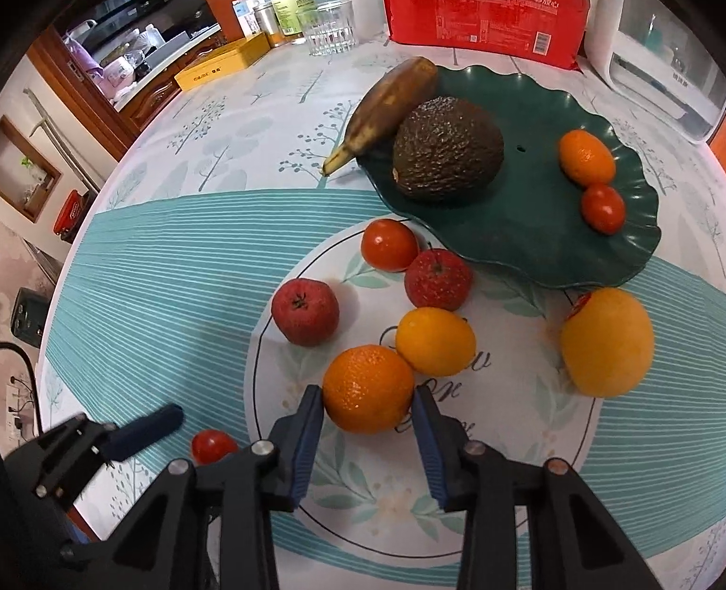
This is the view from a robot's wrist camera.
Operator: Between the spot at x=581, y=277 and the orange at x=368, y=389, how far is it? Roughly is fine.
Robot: 5 in
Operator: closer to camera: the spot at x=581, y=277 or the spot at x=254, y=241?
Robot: the spot at x=581, y=277
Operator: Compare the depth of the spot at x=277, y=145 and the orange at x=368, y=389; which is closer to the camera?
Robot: the orange at x=368, y=389
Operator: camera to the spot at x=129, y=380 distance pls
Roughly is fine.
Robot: 7 in
